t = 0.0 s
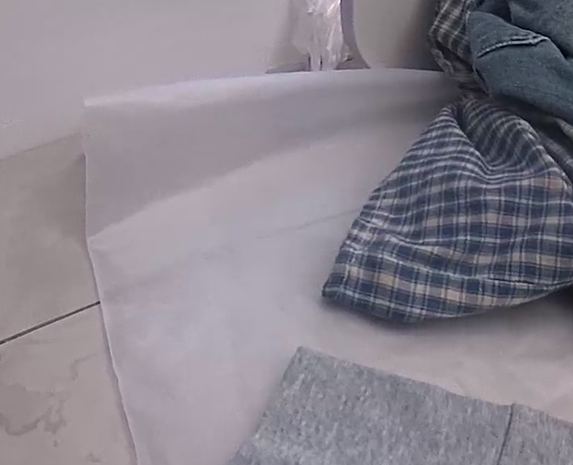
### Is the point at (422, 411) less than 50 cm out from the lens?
Yes

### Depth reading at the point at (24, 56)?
31.9 cm

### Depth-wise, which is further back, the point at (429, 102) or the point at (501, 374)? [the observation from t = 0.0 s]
The point at (429, 102)

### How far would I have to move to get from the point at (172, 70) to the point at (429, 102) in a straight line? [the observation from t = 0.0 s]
15.6 cm

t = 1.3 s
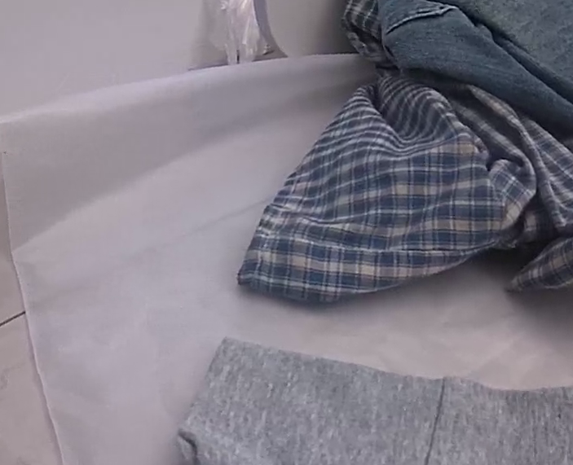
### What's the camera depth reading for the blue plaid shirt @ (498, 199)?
21.6 cm

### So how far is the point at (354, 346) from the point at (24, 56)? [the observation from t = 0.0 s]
24.8 cm

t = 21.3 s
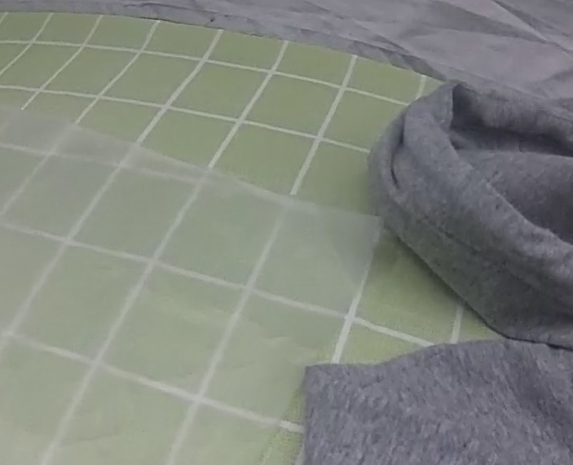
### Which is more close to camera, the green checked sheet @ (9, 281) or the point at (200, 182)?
The green checked sheet @ (9, 281)

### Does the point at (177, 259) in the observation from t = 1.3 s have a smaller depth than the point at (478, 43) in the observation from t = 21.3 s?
Yes

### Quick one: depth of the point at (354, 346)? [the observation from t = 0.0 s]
21.7 cm

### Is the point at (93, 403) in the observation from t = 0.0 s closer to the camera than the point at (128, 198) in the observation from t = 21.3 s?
Yes

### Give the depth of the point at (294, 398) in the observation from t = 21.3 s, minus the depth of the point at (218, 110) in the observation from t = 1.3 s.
-12.5 cm

